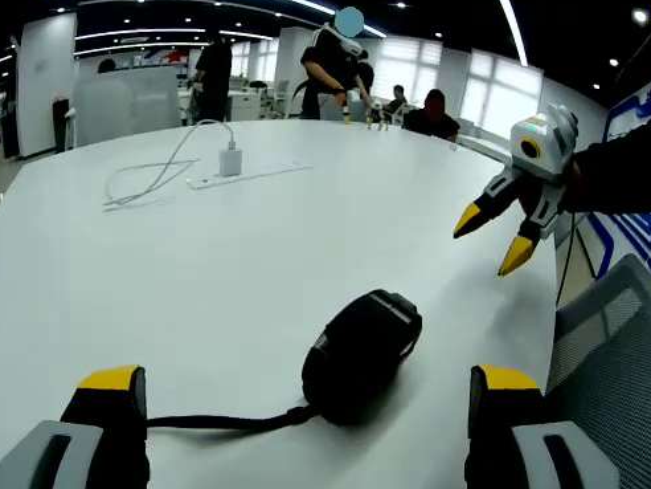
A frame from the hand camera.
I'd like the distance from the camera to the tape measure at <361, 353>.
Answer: 144 mm.
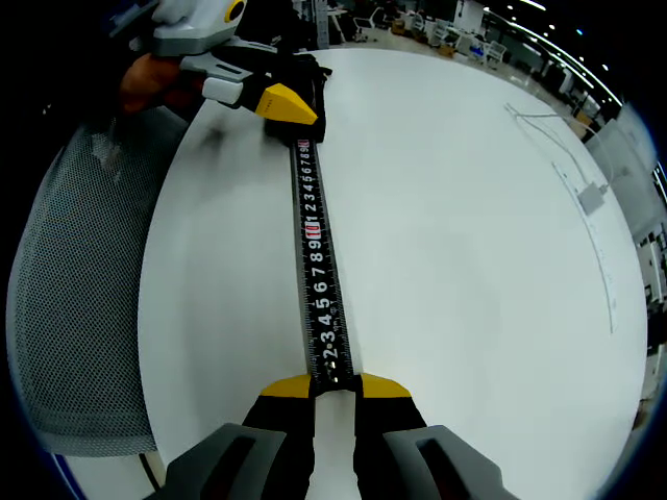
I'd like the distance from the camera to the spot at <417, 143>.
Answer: 183 mm.
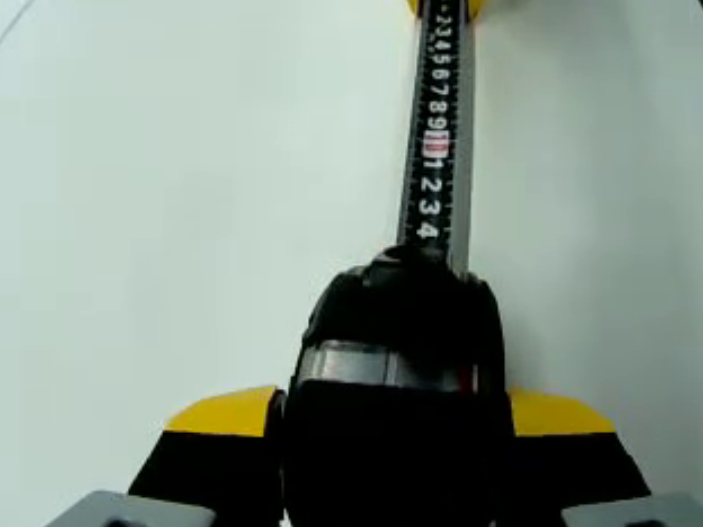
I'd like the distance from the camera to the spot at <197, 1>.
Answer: 284 mm.
